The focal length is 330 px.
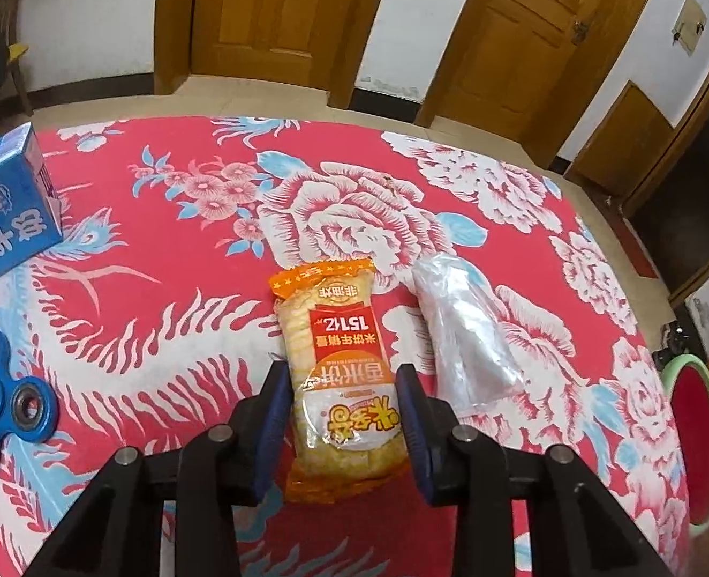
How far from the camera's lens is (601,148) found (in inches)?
62.76

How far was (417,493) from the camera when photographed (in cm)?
11.3

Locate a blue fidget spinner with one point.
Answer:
[4,404]

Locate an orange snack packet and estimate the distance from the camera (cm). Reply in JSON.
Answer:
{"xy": [336, 361], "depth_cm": 11.3}

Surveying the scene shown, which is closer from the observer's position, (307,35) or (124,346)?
(124,346)

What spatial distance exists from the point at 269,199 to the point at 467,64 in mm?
1844

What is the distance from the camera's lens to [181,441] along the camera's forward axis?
0.101 m

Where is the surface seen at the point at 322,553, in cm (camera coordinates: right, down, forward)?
(-1.1, 9.6, 9.1)

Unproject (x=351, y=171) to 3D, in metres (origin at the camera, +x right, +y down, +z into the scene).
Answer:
(-0.002, -0.081, 0.218)

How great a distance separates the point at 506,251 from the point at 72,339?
26.3 centimetres

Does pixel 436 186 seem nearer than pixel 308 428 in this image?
No

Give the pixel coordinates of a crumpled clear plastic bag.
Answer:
(464, 340)

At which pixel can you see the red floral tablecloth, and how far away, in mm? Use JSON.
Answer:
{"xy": [191, 265], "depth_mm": 145}

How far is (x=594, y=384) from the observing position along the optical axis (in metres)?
0.168

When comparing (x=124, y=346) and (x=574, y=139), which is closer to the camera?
(x=124, y=346)

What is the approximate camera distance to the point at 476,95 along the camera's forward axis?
5.260 ft

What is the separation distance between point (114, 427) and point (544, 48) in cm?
224.0

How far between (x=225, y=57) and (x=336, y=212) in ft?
5.774

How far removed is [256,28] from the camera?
1.213 meters

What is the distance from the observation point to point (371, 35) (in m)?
1.134

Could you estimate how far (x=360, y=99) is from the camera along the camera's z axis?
141.5 centimetres
